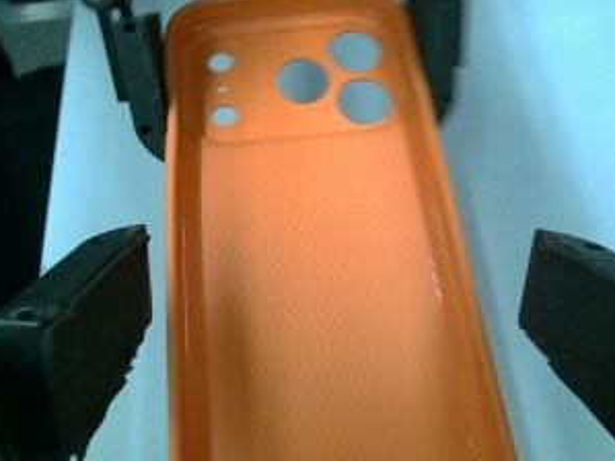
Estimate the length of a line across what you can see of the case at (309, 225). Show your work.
Real span ≈ 7.5 cm
Edges: (165, 228), (459, 222)
Span in the image = √((459 − 165)² + (228 − 222)²) = 294 px
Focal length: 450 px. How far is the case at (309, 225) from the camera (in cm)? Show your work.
Distance from the camera = focal length × real span ÷ span in the image = 450 × 7.5 ÷ 294 = 11.5 cm
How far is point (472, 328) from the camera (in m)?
0.104
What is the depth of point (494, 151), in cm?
21.0
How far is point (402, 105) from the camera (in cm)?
14.6
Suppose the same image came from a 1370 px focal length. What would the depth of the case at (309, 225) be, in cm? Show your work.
Distance from the camera = focal length × real span ÷ span in the image = 1370 × 7.5 ÷ 294 = 34.9 cm
